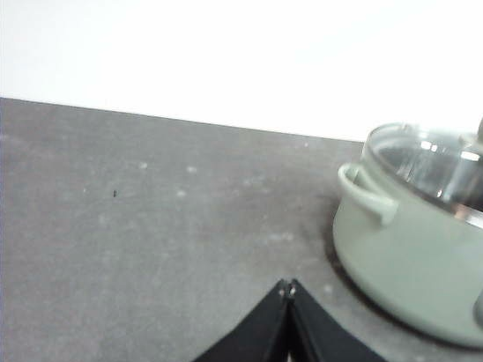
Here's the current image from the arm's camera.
Is the pot @ (x=449, y=220) left or right of the gripper, and by how much? [inches]
Answer: 5.1 inches to the right
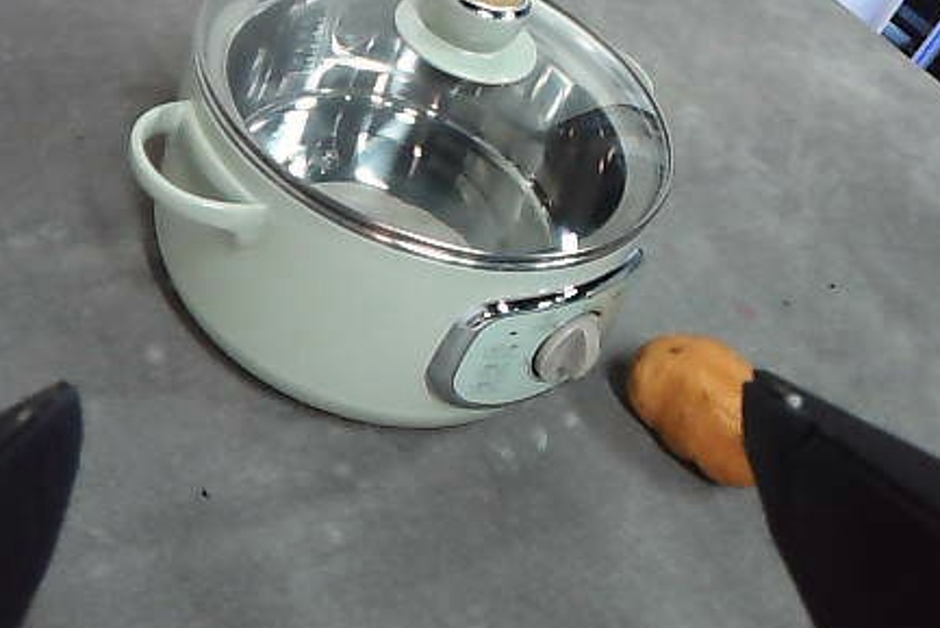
Is the lid @ (x=506, y=153) left or right of the gripper, and by how much? [inches]
Answer: 2.1 inches to the right
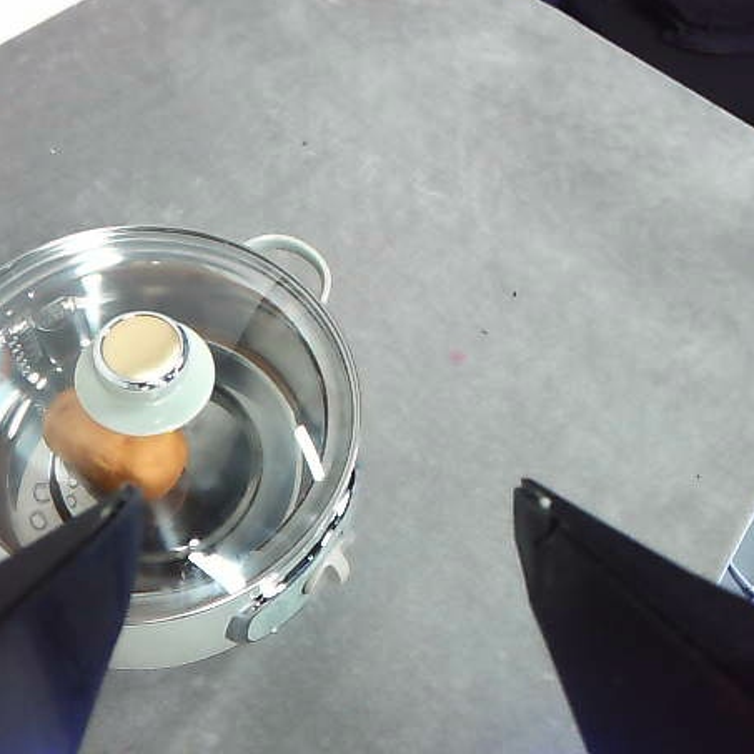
Is the lid @ (x=162, y=362) left or right of the gripper, and by how much? [inches]
Answer: 3.2 inches to the left
